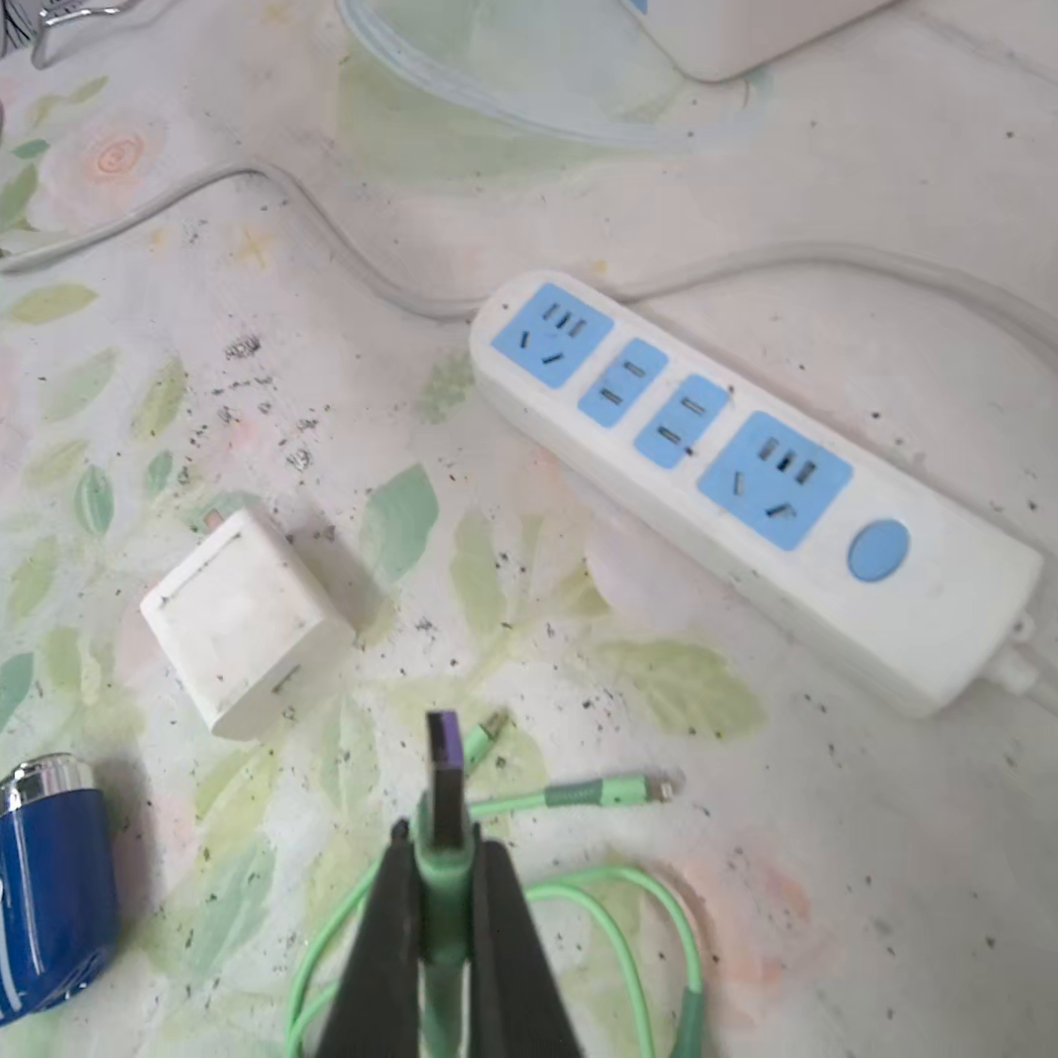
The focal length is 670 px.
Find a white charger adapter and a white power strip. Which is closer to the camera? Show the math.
White charger adapter: pixel (250, 620), depth ≈ 23.4 cm
White power strip: pixel (750, 488), depth ≈ 21.0 cm
Comparison: 21.0 < 23.4
Answer: white power strip
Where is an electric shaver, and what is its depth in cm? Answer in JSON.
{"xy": [22, 899], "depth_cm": 21.1}
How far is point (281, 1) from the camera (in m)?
0.435
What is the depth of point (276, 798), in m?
0.235
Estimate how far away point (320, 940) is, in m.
0.209
